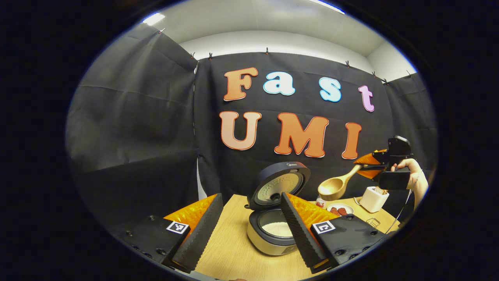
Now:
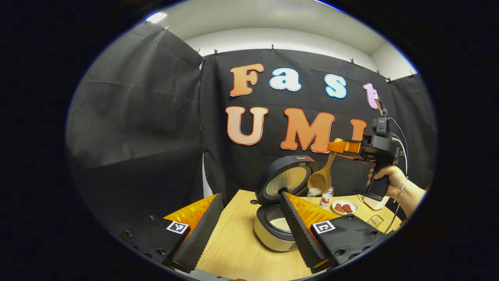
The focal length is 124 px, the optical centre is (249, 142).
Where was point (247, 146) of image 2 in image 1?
[241, 151]
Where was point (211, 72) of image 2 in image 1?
[205, 77]
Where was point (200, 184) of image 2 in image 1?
[195, 189]
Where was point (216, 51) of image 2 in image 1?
[211, 55]
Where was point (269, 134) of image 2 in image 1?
[263, 139]
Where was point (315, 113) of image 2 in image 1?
[309, 117]
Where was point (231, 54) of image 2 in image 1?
[226, 57]
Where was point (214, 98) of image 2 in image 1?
[208, 103]
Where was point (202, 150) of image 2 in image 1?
[197, 155]
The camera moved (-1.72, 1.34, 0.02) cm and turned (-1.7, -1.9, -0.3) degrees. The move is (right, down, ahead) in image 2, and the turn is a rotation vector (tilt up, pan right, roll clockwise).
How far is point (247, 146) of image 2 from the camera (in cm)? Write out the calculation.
Same point in image 1: (241, 151)
Lens distortion: small
With the camera's turn undone = (241, 151) rotated by (1.7, 1.9, 0.3) degrees = (245, 147)
Parallax in x = 245 - 247 = -2 px, too small to triangulate
Depth ~ 90.5 cm
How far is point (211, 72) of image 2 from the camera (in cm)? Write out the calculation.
Same point in image 1: (205, 77)
Lens distortion: too large to triangulate
Depth ~ 91.6 cm
